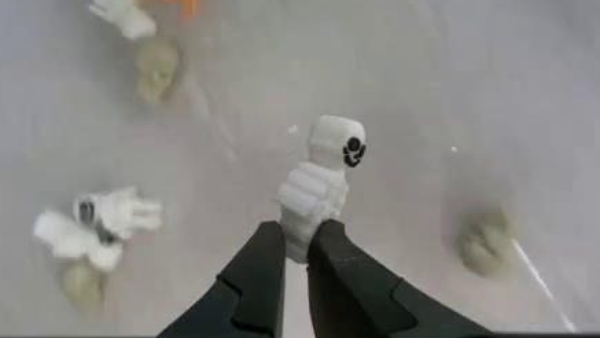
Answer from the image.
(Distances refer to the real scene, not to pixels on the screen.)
pixel <50, 278> / pixel <339, 74> distance ... 5.9 in
line length pixel <173, 221> to pixel <471, 131> ... 4.6 in
pixel <50, 278> camera depth ... 7.3 in
depth reading for pixel <471, 131> ... 6.3 in
